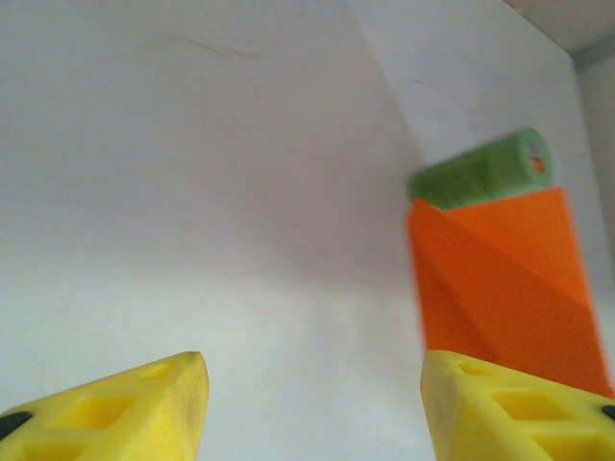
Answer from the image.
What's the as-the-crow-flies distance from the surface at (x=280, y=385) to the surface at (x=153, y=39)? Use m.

0.241 m

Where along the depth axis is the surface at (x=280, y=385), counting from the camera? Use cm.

24.6 cm

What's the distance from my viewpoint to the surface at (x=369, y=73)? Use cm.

36.0 cm

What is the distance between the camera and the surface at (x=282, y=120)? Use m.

0.290 m

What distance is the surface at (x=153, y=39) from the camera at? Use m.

0.245 m

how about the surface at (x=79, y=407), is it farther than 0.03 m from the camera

Yes

